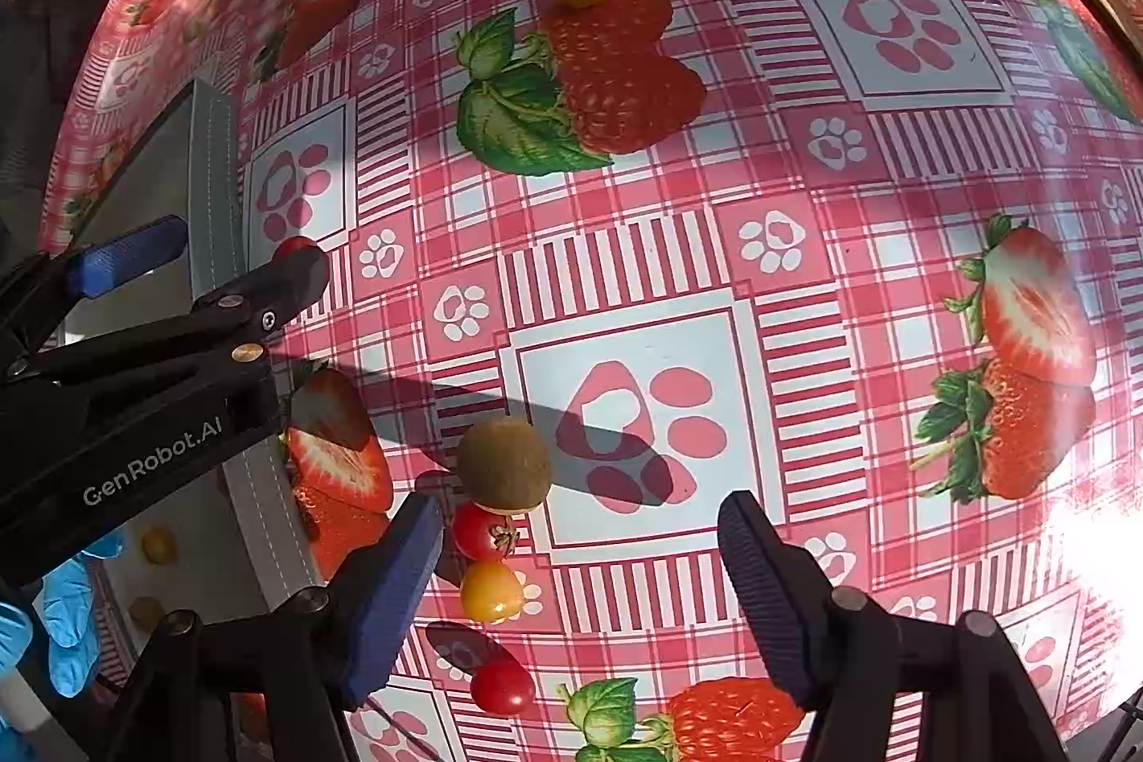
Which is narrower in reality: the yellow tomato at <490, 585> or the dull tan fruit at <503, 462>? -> yellow tomato
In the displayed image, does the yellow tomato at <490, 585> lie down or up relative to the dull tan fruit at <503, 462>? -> down
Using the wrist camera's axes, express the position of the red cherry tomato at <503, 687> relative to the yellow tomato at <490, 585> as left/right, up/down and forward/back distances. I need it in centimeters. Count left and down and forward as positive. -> [-0.2, +3.9, -0.1]
